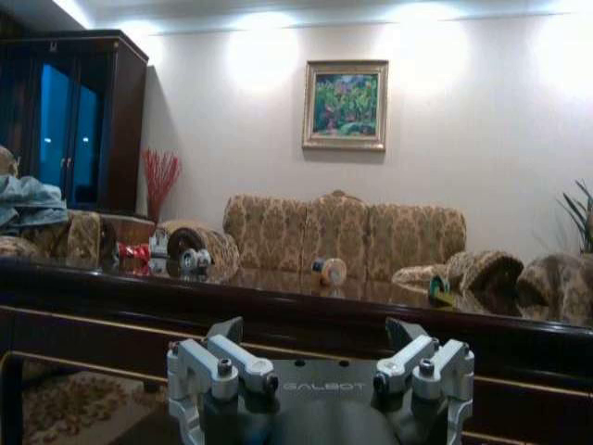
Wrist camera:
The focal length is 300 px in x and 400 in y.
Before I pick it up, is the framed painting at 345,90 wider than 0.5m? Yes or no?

yes

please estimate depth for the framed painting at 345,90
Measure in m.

The photo places the framed painting at 345,90 at a depth of 2.81m.

